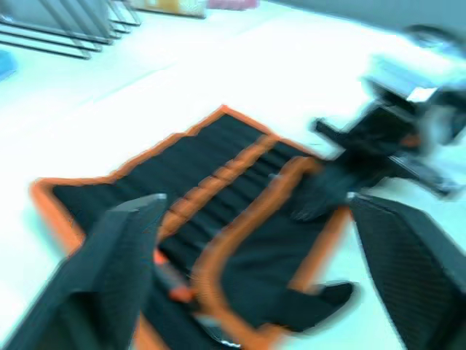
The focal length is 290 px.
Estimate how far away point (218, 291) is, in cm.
16.8
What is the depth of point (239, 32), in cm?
53.5
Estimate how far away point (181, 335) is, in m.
0.149
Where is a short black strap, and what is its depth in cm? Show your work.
Pixel: (300, 311)
Edge pixels: (273, 312), (344, 304)
Size in pixels = sqrt((344 - 273)^2 + (312 - 304)^2) = 71 px
True size: about 4.4 cm
Distance = focal length * true size / size in pixels = 290 * 4.4 / 71 = 18.0 cm
